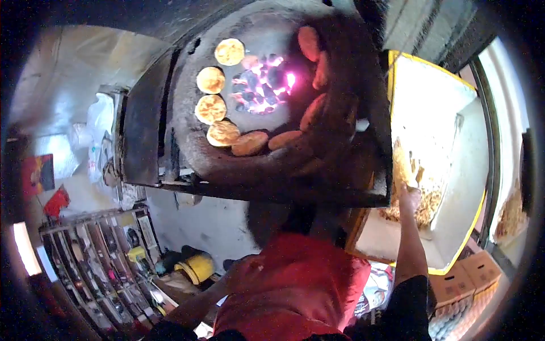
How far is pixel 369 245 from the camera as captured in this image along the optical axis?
43.3 cm

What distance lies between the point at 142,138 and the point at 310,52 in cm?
71.2

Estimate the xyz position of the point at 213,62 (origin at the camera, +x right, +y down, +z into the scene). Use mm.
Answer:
(-202, -407, 525)

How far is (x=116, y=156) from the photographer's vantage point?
76.7cm

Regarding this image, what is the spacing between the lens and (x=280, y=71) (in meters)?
0.45

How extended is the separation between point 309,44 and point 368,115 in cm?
27.6

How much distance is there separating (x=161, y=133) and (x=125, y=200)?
1849 mm

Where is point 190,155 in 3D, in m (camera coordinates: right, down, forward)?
(-0.217, -0.050, 0.449)

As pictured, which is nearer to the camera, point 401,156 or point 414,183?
point 414,183

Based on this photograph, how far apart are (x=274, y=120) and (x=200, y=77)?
0.30m

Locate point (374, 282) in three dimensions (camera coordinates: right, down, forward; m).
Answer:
(0.601, 0.620, 0.709)

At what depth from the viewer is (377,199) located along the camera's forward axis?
24.9 cm

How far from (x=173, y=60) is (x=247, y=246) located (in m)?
1.36

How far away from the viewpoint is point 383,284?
680mm

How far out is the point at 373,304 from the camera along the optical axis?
0.63 m

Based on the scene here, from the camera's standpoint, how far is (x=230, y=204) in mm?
1273

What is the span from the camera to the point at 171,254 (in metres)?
1.79

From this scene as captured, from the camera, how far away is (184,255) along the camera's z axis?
167.7cm

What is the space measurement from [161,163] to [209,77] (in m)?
0.34
